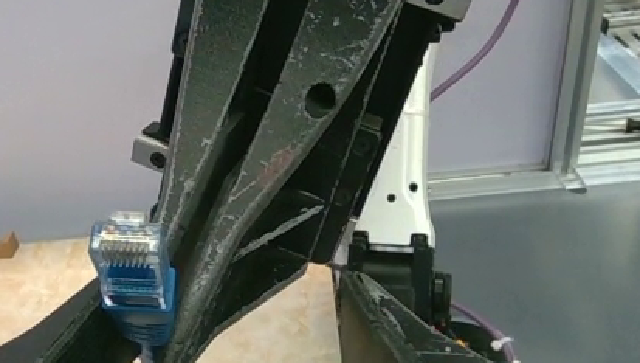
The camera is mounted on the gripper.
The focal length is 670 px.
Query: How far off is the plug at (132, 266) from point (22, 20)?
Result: Around 72.4 centimeters
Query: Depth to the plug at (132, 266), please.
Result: Around 11.5 centimeters
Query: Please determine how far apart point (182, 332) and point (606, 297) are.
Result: Around 63.7 centimeters
